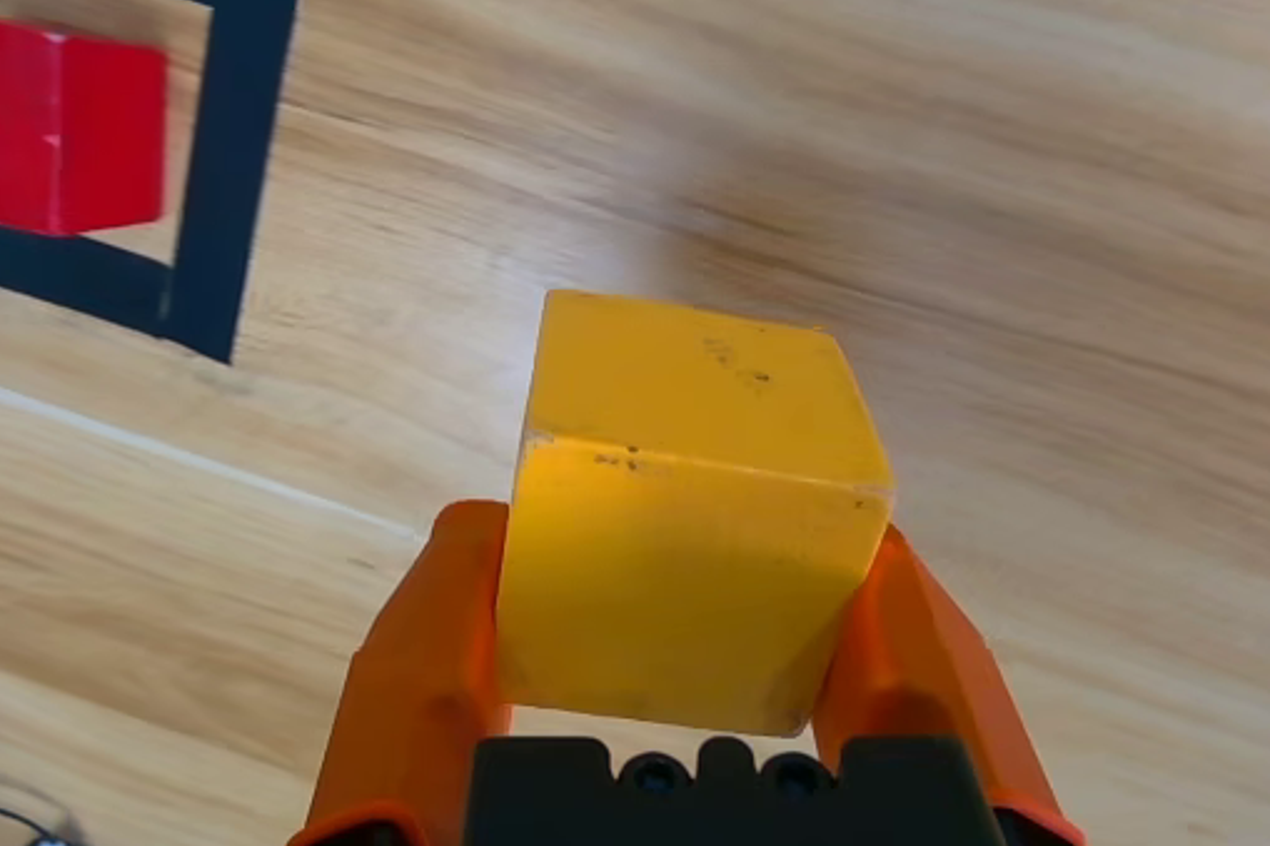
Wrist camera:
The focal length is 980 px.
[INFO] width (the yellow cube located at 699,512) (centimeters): 4.1
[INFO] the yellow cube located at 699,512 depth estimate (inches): 4.2
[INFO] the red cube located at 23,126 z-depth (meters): 0.198
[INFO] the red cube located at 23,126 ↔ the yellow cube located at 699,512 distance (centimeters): 17.6
